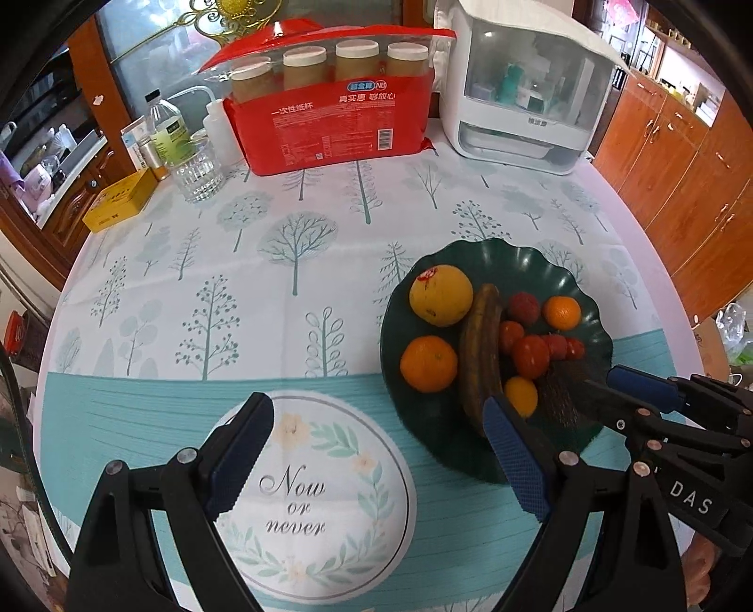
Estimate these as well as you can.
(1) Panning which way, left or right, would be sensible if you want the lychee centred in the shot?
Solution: right
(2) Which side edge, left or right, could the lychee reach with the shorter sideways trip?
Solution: right
